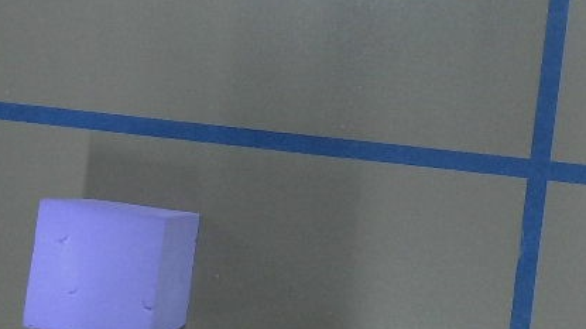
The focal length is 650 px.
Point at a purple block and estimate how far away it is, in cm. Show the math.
Location: (110, 261)
Edge pixels: (33, 260), (189, 282)
Apparent span = sqrt((189 - 33)^2 + (282 - 260)^2) = 158 px
Real span: about 7.9 cm
Distance = focal length * real span / apparent span = 650 * 7.9 / 158 = 32.5 cm
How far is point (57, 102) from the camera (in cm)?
36.8
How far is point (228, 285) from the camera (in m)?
0.355
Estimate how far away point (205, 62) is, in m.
0.359
